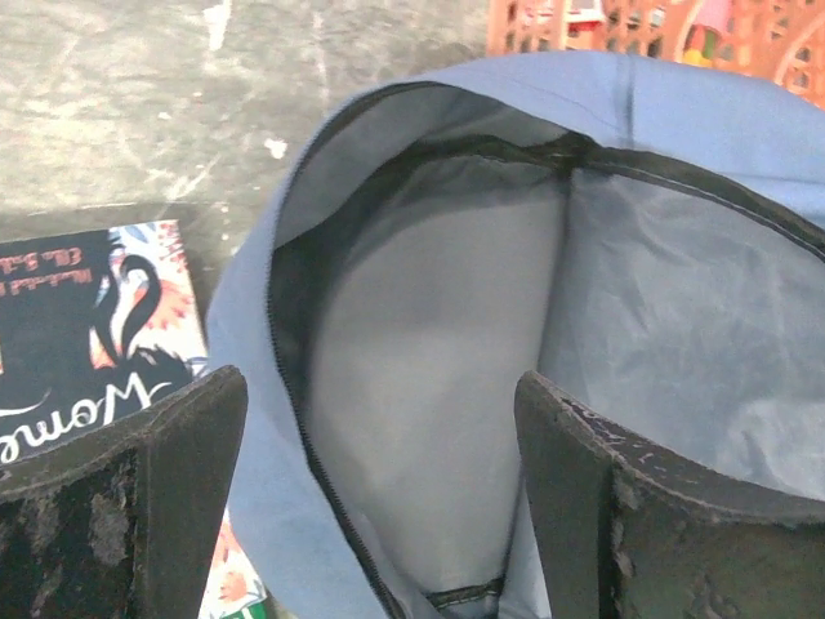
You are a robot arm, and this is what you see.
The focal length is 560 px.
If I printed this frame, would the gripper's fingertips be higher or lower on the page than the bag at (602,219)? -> Lower
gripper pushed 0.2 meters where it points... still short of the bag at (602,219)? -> Nope
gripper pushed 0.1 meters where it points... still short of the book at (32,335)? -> Nope
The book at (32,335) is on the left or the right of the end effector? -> Left
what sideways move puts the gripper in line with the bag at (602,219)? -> 9.9 centimeters to the right
